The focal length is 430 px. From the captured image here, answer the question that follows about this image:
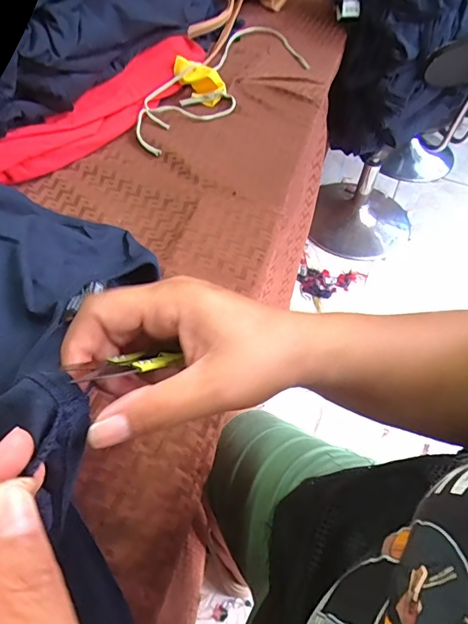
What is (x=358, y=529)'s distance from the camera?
29.0 centimetres

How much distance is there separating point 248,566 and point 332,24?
3.310 feet

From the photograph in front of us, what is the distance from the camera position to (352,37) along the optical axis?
88.2 centimetres

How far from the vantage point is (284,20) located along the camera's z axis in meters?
0.881

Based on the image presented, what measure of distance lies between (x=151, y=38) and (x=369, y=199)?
1.065 m

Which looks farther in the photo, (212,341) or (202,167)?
(202,167)

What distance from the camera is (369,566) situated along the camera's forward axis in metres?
0.259

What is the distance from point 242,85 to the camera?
71.5cm

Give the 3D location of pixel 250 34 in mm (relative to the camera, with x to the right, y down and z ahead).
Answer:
(31, -532, 826)

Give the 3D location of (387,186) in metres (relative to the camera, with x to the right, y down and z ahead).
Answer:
(0.594, -0.487, 1.665)

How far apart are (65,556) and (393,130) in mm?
1000

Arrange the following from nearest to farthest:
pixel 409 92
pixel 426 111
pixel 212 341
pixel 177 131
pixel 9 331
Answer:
pixel 212 341 → pixel 9 331 → pixel 177 131 → pixel 409 92 → pixel 426 111

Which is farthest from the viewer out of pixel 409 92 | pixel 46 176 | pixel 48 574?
pixel 409 92

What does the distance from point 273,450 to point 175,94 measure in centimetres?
55.7

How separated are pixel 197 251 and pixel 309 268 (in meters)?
0.966

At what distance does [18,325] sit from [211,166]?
356mm

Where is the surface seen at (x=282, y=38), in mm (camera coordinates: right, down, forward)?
(95, -538, 845)

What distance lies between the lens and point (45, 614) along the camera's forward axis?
111 millimetres

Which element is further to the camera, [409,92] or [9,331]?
[409,92]

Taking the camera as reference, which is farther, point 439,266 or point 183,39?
point 439,266

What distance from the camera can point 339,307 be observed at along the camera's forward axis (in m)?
1.299

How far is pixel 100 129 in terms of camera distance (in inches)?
22.99

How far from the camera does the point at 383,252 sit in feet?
4.706
